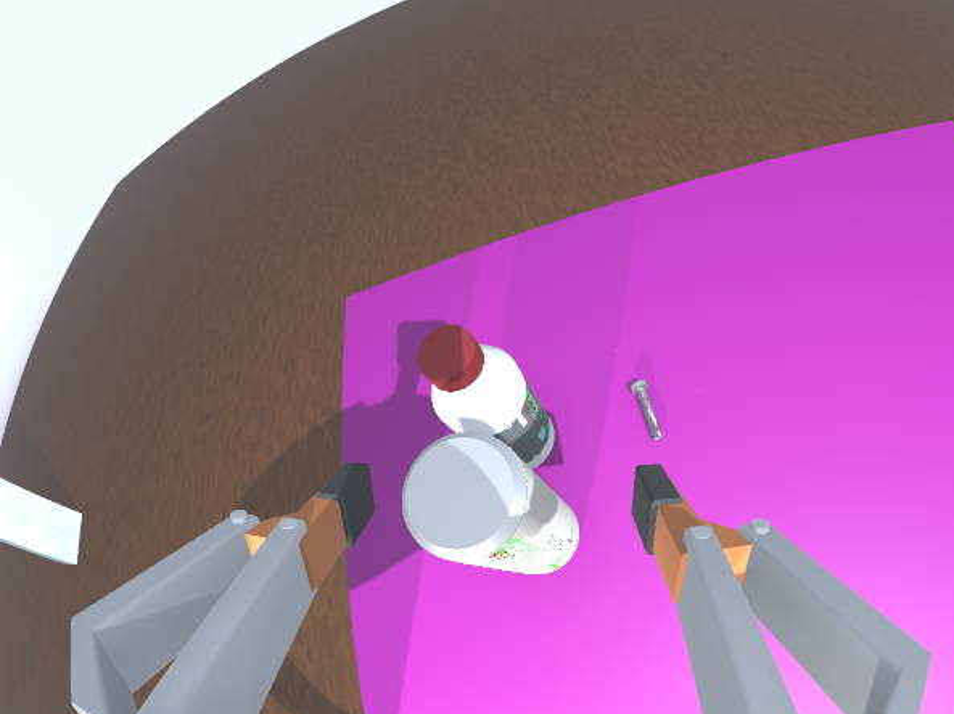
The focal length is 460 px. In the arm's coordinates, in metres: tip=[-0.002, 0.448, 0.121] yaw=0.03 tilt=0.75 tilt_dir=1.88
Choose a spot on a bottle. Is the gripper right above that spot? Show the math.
Bottle: at (485, 393)
Spot straight below the gripper: (581, 544)
Offset right in the picture: about -0.029 m
Offset up in the picture: about 0.063 m
Picture right, in the arm's axes = (cos(yaw), sin(yaw)) = (cos(0.03), sin(0.03)) = (1.000, 0.030)
Picture up, in the arm's axes = (-sin(yaw), cos(yaw)) = (-0.030, 1.000)
Move = offset right * picture right + offset up * picture up = -0.029 * (1.000, 0.030) + 0.063 * (-0.030, 1.000) = (-0.031, 0.062) m
New position = tip + move = (-0.002, 0.448) + (-0.031, 0.062) = (-0.033, 0.510) m
Length of the move = sqrt((-0.031)^2 + 0.062^2) = 0.069 m
Lined up (within 0.02 m)? 0.069 >= 0.02, so no
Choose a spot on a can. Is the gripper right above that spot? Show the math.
Can: at (486, 507)
Spot straight below the gripper: (581, 544)
Offset right in the picture: about -0.015 m
Offset up in the picture: about 0.001 m
Picture right, in the arm's axes = (cos(yaw), sin(yaw)) = (cos(0.03), sin(0.03)) = (1.000, 0.030)
Picture up, in the arm's axes = (-sin(yaw), cos(yaw)) = (-0.030, 1.000)
Move = offset right * picture right + offset up * picture up = -0.015 * (1.000, 0.030) + 0.001 * (-0.030, 1.000) = (-0.015, 0.001) m
New position = tip + move = (-0.002, 0.448) + (-0.015, 0.001) = (-0.017, 0.449) m
Length of the move = sqrt((-0.015)^2 + 0.001^2) = 0.015 m
Lined up (within 0.02 m)? 0.015 < 0.02, so yes
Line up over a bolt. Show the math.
Bolt: at (647, 407)
Spot straight below the gripper: (581, 544)
Offset right in the picture: about 0.049 m
Offset up in the picture: about 0.085 m
Picture right, in the arm's axes = (cos(yaw), sin(yaw)) = (cos(0.03), sin(0.03)) = (1.000, 0.030)
Picture up, in the arm's axes = (-sin(yaw), cos(yaw)) = (-0.030, 1.000)
Move = offset right * picture right + offset up * picture up = 0.049 * (1.000, 0.030) + 0.085 * (-0.030, 1.000) = (0.046, 0.086) m
New position = tip + move = (-0.002, 0.448) + (0.046, 0.086) = (0.044, 0.534) m
Length of the move = sqrt(0.046^2 + 0.086^2) = 0.098 m
Lined up to begin with (within 0.02 m)? 0.098 >= 0.02, so no
